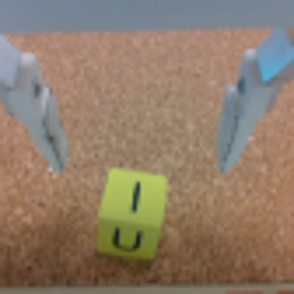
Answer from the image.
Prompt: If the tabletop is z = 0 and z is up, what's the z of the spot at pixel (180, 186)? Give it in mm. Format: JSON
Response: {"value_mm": 0}

